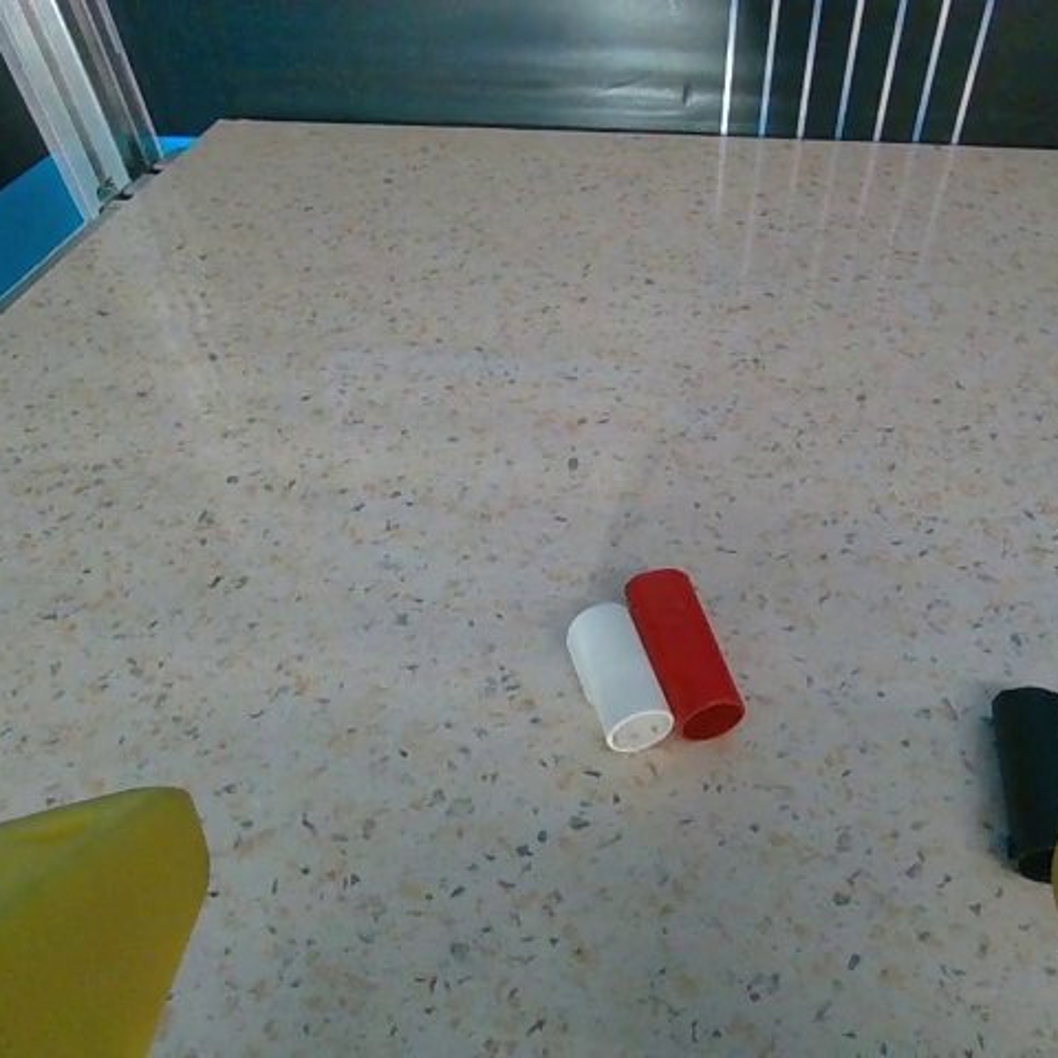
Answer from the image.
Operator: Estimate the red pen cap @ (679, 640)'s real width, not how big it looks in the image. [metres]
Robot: 0.015 metres
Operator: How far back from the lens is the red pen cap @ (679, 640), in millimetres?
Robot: 190 millimetres
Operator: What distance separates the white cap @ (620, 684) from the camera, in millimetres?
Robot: 183 millimetres
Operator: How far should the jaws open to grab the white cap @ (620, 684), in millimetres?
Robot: 15 millimetres
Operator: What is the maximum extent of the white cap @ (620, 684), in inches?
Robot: 1.3 inches
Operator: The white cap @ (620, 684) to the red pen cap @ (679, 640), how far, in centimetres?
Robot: 1.7 centimetres
